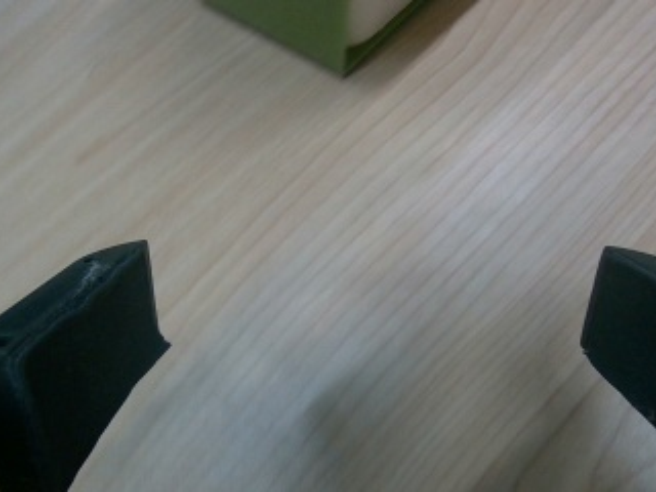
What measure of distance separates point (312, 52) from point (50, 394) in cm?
16.1

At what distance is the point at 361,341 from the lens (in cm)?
12.9

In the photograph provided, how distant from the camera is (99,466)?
13.7cm

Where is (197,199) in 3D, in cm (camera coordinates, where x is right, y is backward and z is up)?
(-5.1, -17.5, 1.8)

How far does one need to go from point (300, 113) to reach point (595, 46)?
0.355ft

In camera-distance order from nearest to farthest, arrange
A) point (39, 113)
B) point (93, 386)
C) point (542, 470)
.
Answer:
point (93, 386)
point (542, 470)
point (39, 113)

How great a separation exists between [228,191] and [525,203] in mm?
106

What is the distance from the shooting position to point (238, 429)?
0.422 ft

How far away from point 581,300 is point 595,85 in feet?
0.249

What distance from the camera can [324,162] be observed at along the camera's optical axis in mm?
164

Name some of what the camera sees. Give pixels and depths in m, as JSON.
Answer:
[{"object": "green box", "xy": [324, 27], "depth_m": 0.160}]

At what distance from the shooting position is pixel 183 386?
0.141 m

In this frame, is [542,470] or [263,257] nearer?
[542,470]

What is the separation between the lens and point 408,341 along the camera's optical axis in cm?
12.5

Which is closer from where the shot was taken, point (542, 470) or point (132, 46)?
point (542, 470)

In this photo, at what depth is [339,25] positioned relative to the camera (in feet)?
0.495

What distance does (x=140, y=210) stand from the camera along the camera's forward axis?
18.3 cm

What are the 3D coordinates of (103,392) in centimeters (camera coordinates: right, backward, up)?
(-3.6, -7.2, -2.4)
